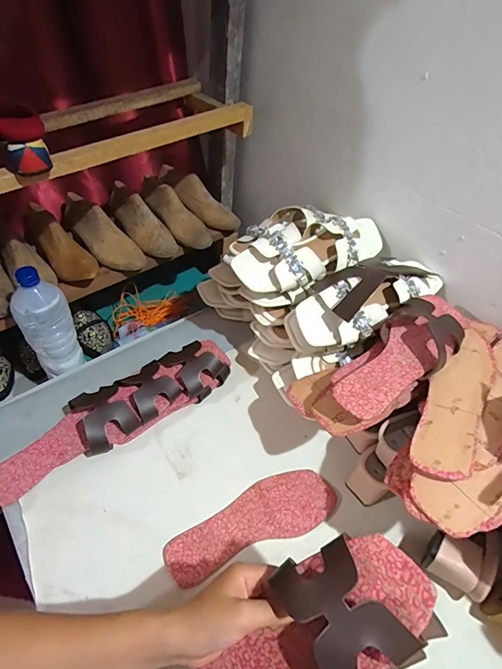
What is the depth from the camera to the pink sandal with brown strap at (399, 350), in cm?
50.0
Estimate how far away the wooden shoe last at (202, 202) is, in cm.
89.7
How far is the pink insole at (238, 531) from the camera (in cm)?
52.5
